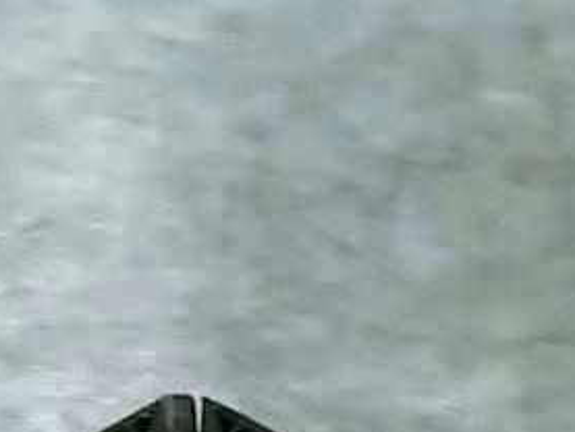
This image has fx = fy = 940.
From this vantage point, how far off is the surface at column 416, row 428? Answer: 13.3 cm
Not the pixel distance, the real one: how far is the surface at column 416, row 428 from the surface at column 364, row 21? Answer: 5.6 cm
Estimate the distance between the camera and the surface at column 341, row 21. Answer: 12.1 cm
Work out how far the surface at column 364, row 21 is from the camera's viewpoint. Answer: 12.1 cm
